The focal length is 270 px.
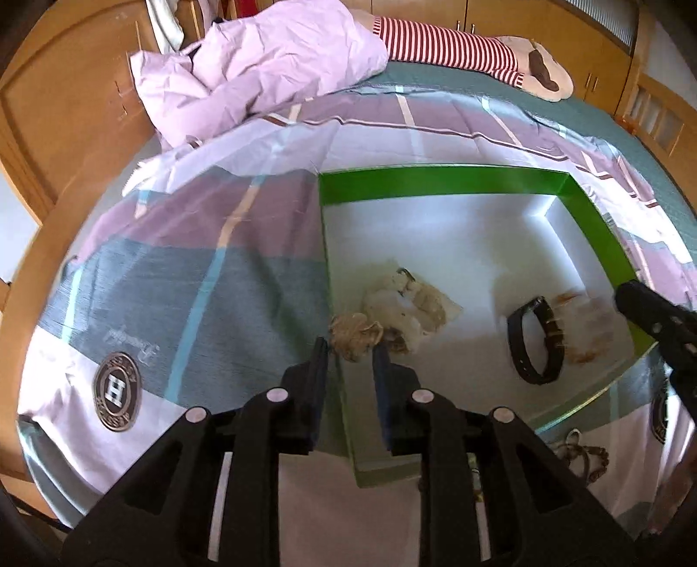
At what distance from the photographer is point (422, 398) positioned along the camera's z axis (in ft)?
0.251

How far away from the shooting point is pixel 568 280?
21.4 cm

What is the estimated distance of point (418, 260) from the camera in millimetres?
232

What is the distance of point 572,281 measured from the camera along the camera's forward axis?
0.701ft

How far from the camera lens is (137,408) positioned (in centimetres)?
16.1

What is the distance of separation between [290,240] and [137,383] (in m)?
0.205

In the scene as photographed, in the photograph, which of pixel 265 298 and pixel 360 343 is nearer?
pixel 360 343

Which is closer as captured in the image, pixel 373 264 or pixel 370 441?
pixel 370 441

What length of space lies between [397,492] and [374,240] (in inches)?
8.27

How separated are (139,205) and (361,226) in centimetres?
28.9

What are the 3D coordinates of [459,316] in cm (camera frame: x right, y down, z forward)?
(9.0, 3.2, 20.3)

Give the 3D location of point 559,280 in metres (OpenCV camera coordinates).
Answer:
(0.220, 0.002, 0.215)

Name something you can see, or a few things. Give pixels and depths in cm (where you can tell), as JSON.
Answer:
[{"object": "green box", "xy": [435, 181], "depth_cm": 20.9}, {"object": "black band", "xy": [533, 344]}, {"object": "gold flower brooch", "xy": [355, 336], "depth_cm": 11.7}, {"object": "white watch", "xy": [409, 305]}]

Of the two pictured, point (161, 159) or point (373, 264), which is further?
point (161, 159)

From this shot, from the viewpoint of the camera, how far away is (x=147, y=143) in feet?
1.221

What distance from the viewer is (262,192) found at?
289 mm

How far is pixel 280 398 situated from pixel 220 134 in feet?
1.329

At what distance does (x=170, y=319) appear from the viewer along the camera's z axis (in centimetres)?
20.7
